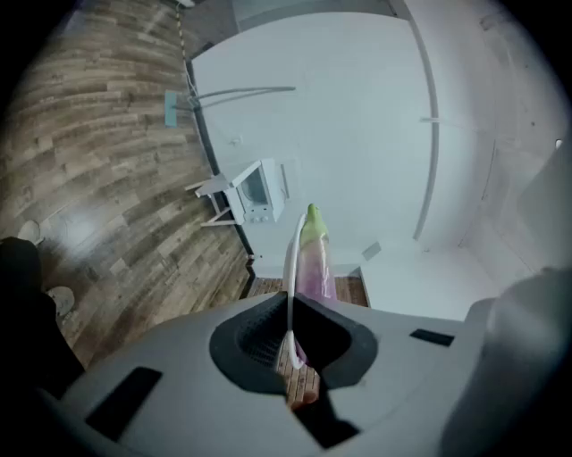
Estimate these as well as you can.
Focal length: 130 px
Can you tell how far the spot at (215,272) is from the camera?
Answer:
1182 mm
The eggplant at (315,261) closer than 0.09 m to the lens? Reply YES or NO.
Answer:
NO
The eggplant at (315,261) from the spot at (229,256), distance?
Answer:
1471 mm
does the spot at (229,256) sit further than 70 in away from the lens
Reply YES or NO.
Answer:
NO
